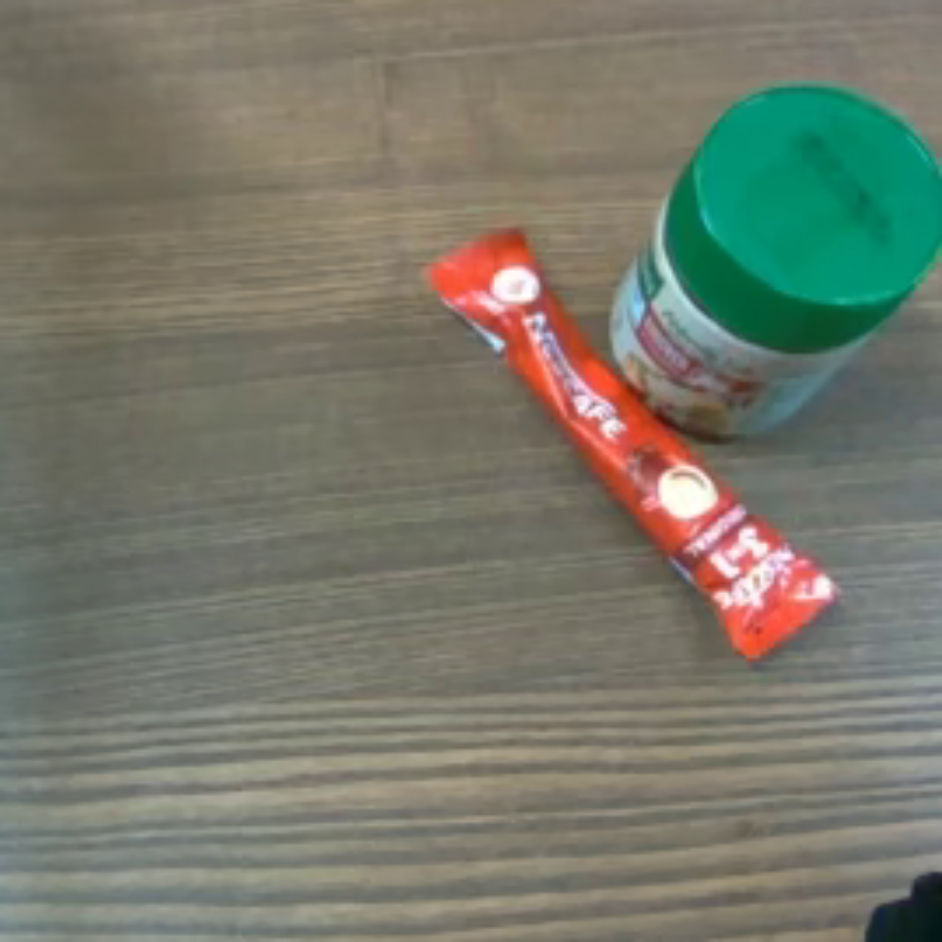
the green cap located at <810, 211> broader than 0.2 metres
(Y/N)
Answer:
N
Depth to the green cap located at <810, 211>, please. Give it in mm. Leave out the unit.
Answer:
282
